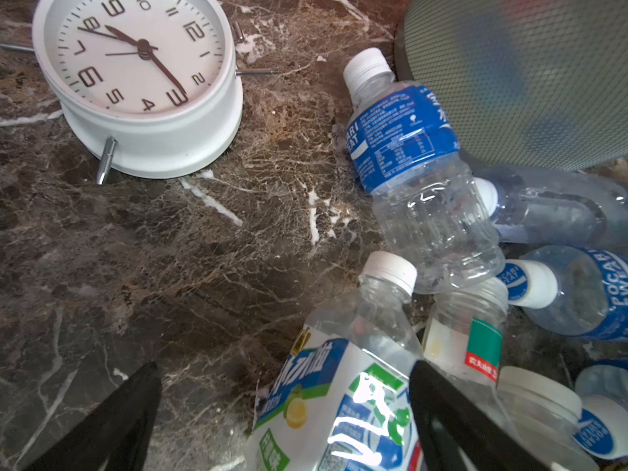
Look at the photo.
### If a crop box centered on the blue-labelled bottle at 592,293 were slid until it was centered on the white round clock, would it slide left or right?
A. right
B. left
B

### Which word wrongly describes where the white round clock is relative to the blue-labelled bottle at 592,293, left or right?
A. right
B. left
A

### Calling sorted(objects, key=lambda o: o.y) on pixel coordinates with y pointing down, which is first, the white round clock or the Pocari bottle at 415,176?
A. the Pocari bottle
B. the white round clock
B

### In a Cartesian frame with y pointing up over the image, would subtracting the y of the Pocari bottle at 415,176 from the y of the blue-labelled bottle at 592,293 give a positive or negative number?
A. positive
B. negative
B

